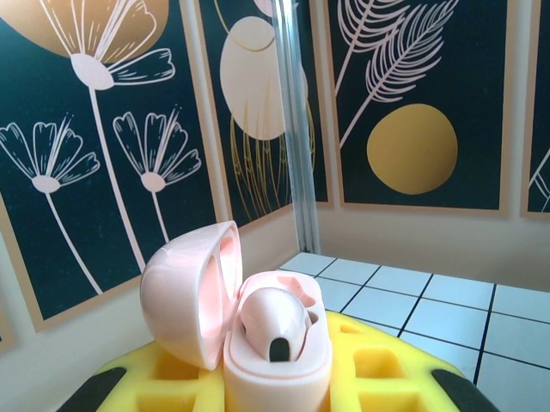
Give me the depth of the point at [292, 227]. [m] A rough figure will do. 0.85
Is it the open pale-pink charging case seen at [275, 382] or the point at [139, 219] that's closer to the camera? open pale-pink charging case seen at [275, 382]
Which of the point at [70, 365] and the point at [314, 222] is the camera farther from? point at [314, 222]
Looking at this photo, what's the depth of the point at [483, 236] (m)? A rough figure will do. 0.64
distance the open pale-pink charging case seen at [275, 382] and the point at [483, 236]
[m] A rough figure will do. 0.71
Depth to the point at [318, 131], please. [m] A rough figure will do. 0.79
